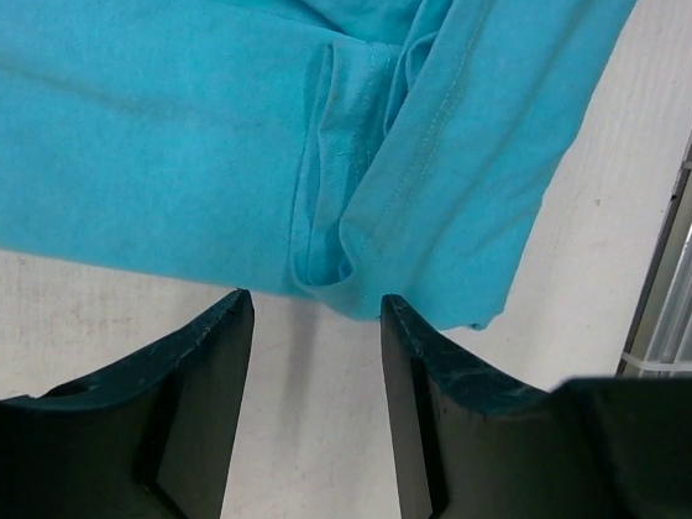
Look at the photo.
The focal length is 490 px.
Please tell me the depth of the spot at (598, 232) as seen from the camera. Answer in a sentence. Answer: The z-distance from the camera to the spot at (598, 232) is 21.9 cm.
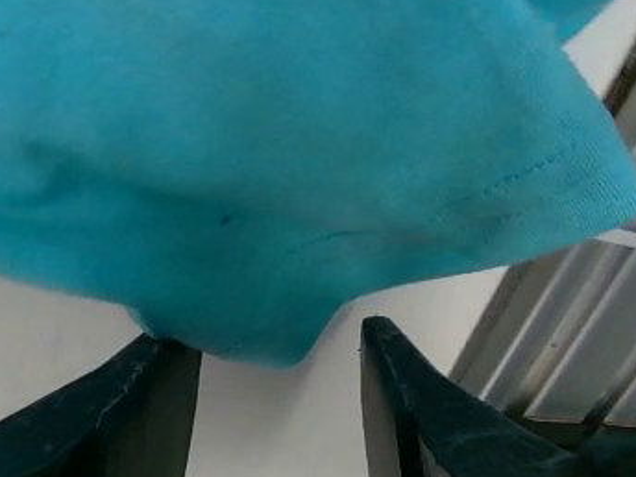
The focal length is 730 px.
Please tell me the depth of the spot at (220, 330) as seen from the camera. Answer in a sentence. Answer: The z-distance from the camera to the spot at (220, 330) is 14.7 cm.
